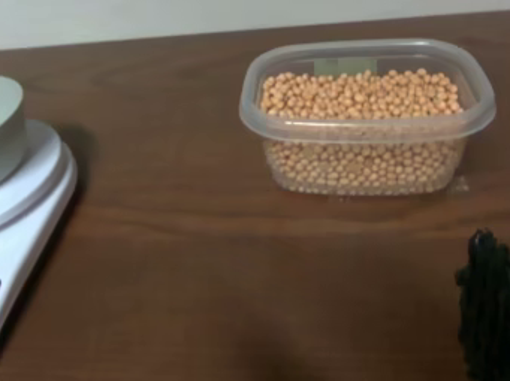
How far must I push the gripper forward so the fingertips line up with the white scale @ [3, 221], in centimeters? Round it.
19
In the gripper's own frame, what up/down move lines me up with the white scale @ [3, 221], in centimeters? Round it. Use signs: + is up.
-12
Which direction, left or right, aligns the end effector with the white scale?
left
